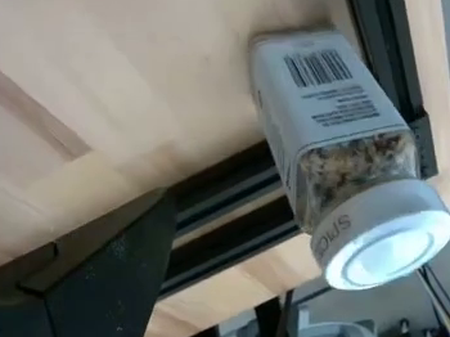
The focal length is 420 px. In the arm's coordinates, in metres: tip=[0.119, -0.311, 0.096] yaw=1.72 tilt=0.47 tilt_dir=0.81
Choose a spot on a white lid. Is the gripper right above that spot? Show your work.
White lid: at (386, 230)
Spot straight below the gripper: (241, 27)
Error right in the picture: about 0.021 m
Error up in the picture: about -0.020 m
Picture right, in the arm's axes = (cos(yaw), sin(yaw)) = (cos(1.72), sin(1.72)) = (-0.149, 0.989)
Picture up, in the arm's axes = (-sin(yaw), cos(yaw)) = (-0.989, -0.149)
Move = error right * picture right + error up * picture up = 0.021 * (-0.149, 0.989) + (-0.020) * (-0.989, -0.149) = (0.017, 0.024) m
Target = tip + move = (0.119, -0.311) + (0.017, 0.024) = (0.136, -0.287) m
Distance to move = sqrt(0.017^2 + 0.024^2) = 0.029 m
Lined up (within 0.02 m)? 0.029 >= 0.02, so no
